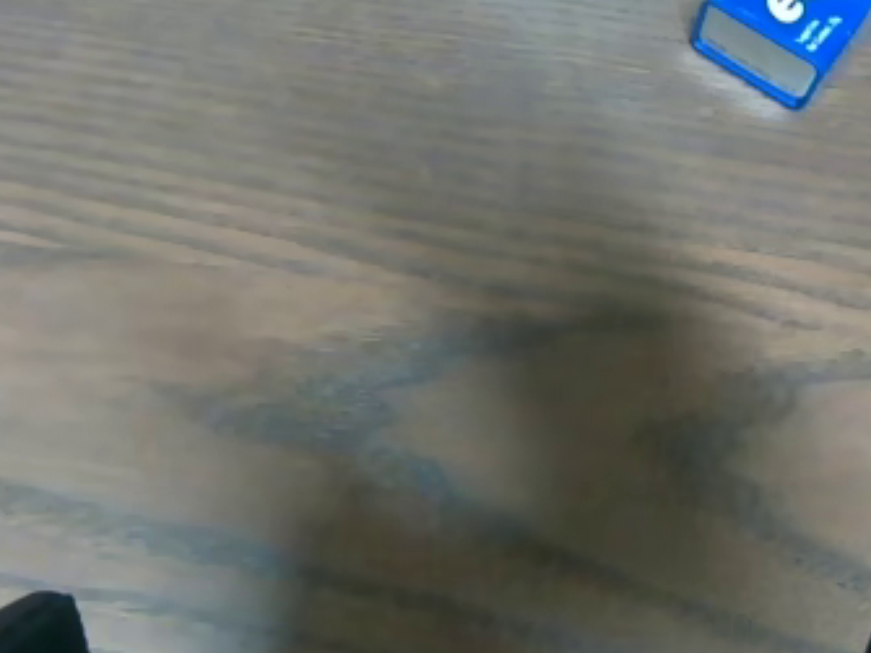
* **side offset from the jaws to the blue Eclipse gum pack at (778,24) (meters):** right: 0.083
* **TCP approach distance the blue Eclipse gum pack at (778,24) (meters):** 0.170
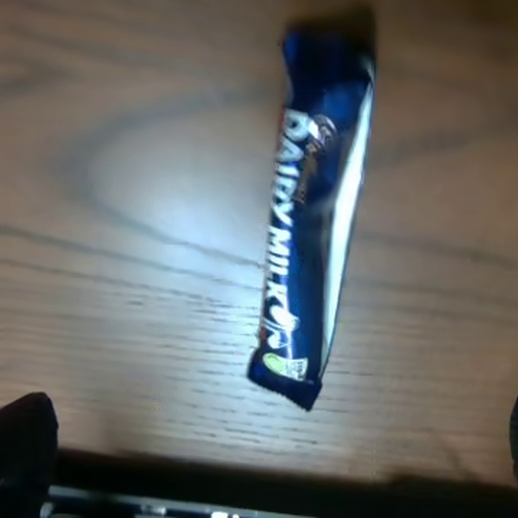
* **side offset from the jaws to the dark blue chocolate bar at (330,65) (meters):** right: 0.018
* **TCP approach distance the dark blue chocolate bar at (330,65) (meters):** 0.099
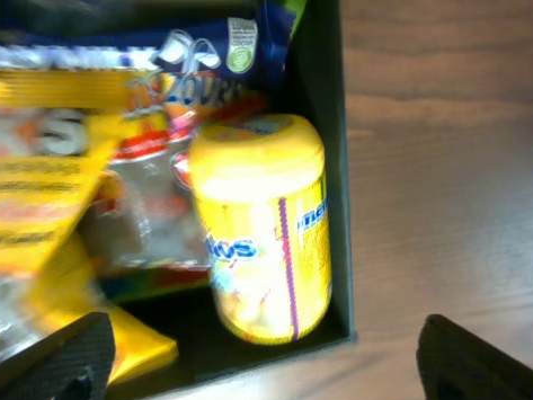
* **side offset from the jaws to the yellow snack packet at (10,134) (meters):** left: 0.083
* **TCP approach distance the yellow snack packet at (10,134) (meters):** 0.047
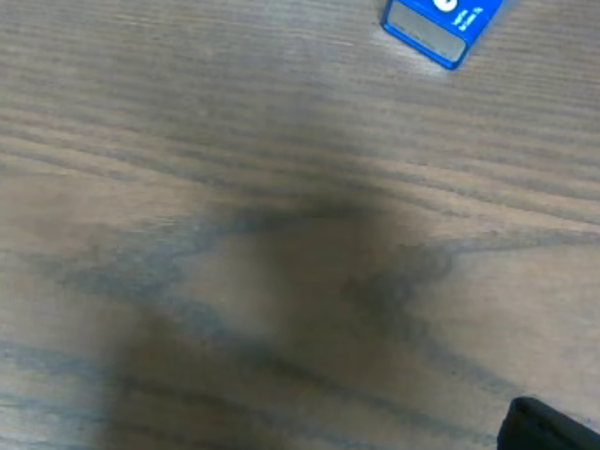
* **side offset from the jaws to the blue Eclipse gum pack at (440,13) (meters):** right: 0.083
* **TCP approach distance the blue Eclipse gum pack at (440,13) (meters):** 0.170
